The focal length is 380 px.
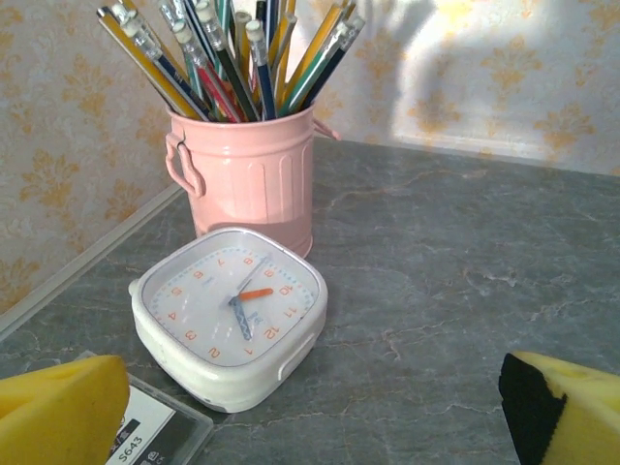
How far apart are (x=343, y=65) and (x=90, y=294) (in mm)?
373

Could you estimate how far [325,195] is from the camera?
372 millimetres

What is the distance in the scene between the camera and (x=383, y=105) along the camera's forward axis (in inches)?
18.64

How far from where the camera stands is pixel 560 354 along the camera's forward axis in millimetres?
221

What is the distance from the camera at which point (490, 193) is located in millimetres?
376

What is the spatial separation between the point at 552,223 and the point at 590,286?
0.266ft

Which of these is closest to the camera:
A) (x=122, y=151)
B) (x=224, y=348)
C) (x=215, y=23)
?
(x=215, y=23)

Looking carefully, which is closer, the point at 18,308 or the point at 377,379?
the point at 377,379

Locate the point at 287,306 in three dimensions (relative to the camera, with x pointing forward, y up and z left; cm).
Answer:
(20.7, -4.0, 1.0)

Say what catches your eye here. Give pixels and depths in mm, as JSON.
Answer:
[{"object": "labelled card", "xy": [145, 434], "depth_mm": 172}]

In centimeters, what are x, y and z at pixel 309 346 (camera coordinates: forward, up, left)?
(20.8, -6.2, -0.2)

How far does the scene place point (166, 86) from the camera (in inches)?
7.77

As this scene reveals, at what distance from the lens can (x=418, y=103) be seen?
1.506 ft

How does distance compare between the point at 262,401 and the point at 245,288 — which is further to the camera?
the point at 245,288

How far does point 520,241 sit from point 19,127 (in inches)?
15.76

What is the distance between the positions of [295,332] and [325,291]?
0.030 metres

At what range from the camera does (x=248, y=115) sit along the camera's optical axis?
21.1 cm

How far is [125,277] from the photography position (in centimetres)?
27.6
